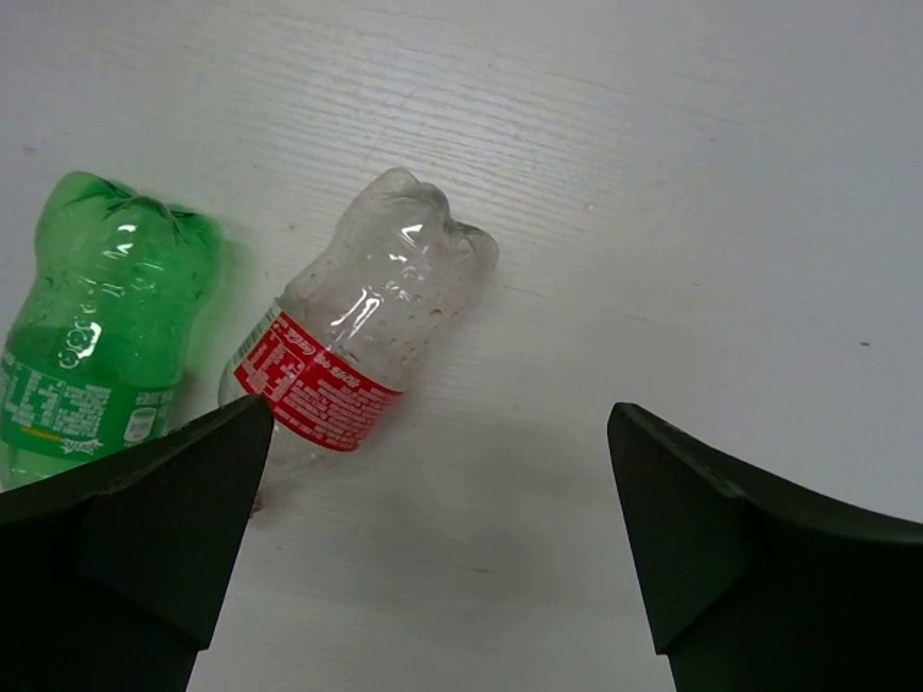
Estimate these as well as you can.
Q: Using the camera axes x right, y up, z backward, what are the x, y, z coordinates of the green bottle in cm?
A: [-13.5, 0.6, -20.5]
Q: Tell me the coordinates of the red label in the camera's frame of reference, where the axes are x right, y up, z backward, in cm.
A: [-5.0, -1.1, -19.8]
